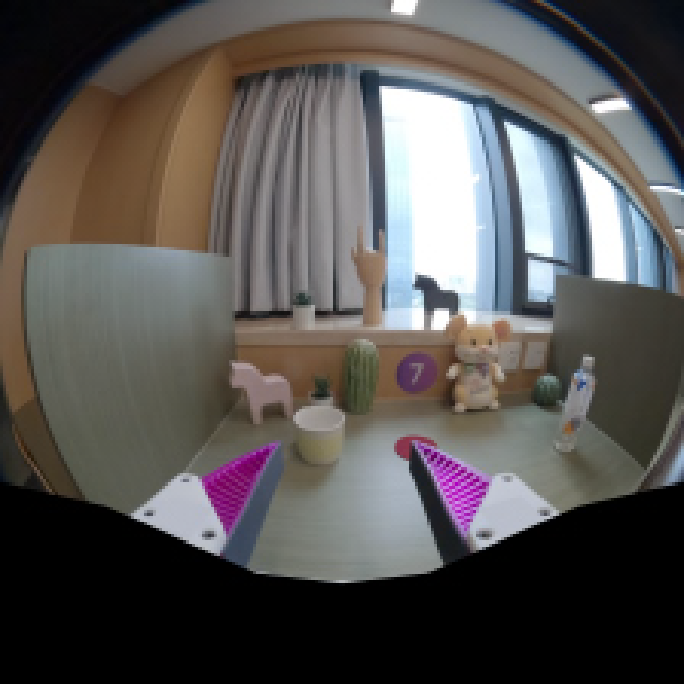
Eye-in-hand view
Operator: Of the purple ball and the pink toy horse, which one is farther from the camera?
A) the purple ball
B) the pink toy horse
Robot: A
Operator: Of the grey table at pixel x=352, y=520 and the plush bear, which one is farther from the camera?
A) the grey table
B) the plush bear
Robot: B
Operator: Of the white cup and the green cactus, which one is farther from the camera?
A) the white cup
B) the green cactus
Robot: B
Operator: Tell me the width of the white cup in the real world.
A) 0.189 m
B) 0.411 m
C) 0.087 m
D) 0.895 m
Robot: C
